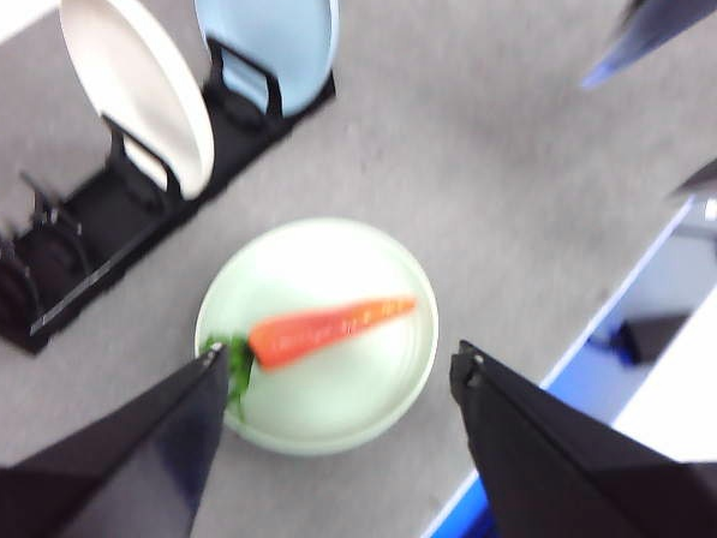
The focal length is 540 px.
The along-axis distance from the fingertips to the orange carrot seen at (327, 326) works out to 29 cm.
The along-axis distance from the fingertips to the green plate seen at (363, 382) works out to 27 cm.
The side offset from the fingertips to the green plate seen at (363, 382) works out to 2 cm to the right.
